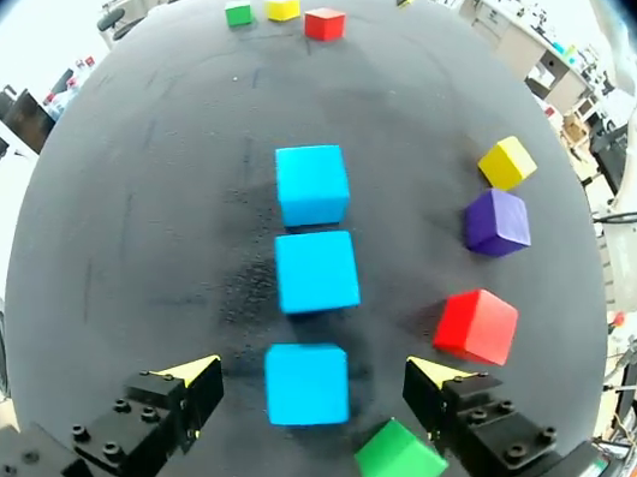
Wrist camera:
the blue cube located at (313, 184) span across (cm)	3
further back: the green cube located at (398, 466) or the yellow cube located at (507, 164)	yellow cube
